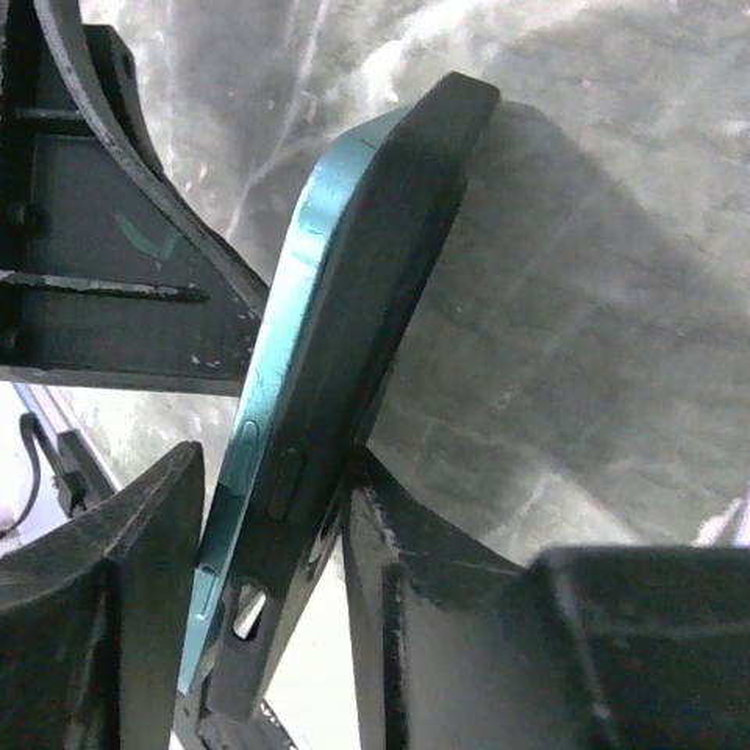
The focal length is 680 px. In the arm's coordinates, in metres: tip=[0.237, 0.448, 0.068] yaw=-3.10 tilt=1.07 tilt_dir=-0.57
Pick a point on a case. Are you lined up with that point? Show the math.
Case: at (419, 219)
Spot straight below the gripper: (436, 409)
Error right in the image ≈ 0.036 m, ignoring height (the point only appears left of the landing spot because of the viewpoint)
Error up in the image ≈ 0.055 m
Image right, in the arm's axes = (cos(yaw), sin(yaw)) = (cos(-3.10), sin(-3.10)) = (-0.999, -0.042)
Image up, in the arm's axes = (-sin(yaw), cos(yaw)) = (0.042, -0.999)
Move = error right × image right + error up × image up = 0.036 × (-0.999, -0.042) + 0.055 × (0.042, -0.999) = (-0.034, -0.056) m
New position = tip + move = (0.237, 0.448) + (-0.034, -0.056) = (0.203, 0.392) m
Length of the move = √((-0.034)² + (-0.056)²) = 0.066 m
Lined up (within 0.02 m)? 0.066 ≥ 0.02, so no
